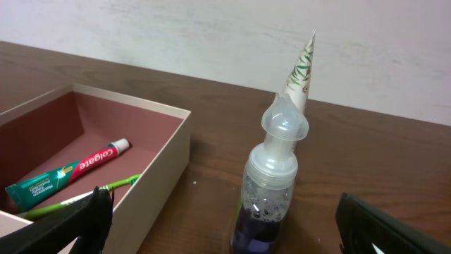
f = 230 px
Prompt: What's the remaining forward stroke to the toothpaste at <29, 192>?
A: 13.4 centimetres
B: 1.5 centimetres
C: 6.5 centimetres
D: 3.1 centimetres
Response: A: 13.4 centimetres

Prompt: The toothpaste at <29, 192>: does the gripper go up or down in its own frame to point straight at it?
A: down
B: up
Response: A: down

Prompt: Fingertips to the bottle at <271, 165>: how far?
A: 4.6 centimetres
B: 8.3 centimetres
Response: B: 8.3 centimetres

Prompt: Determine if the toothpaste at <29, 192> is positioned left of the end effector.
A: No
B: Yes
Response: B: Yes

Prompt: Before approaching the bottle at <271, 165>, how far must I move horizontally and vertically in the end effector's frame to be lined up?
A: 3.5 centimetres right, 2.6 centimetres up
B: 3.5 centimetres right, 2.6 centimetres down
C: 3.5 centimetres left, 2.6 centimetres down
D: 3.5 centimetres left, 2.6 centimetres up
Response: B: 3.5 centimetres right, 2.6 centimetres down

